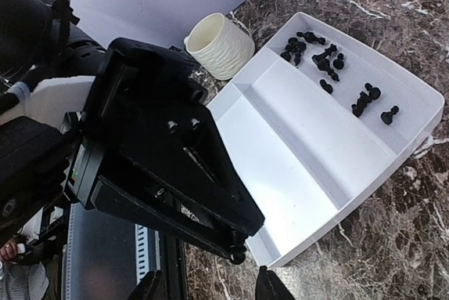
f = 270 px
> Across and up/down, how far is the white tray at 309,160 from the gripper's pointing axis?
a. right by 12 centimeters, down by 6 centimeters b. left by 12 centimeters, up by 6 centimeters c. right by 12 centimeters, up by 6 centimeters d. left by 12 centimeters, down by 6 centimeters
a
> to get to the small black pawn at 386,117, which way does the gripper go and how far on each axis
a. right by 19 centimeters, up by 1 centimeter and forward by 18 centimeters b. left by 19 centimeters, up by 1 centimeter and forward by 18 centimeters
a
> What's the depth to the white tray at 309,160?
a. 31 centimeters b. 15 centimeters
a
